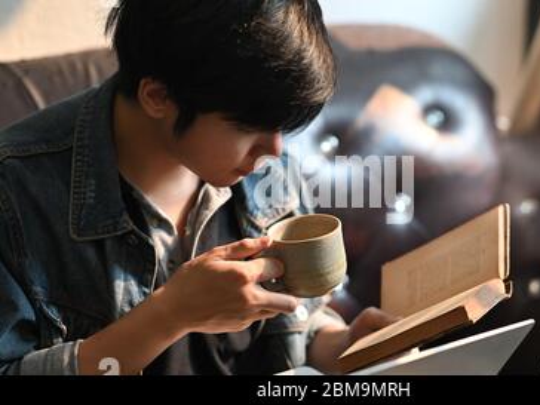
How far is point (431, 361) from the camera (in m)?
1.429
